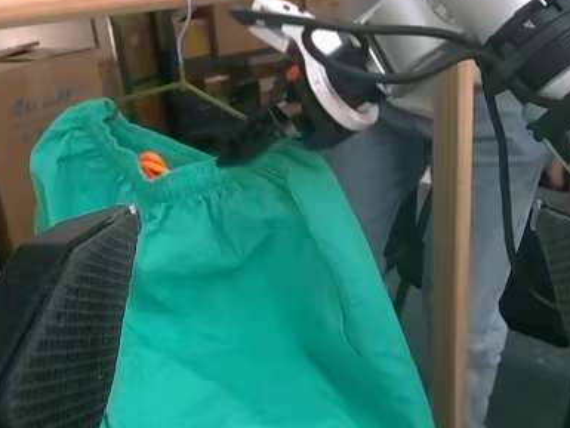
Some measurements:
<question>How far away does point (x=150, y=360) sit from the point where this was shot (centimeters)? Round it. Return JSON.</question>
<answer>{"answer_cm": 45}</answer>
<question>Determine whether point (x=70, y=227) is positioned farther from the camera than point (x=265, y=190). Return JSON.</question>
<answer>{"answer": false}</answer>
<question>From where this photo was taken, how far away is point (x=290, y=230) (centimeters)? Round it. Return JSON.</question>
<answer>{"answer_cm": 44}</answer>
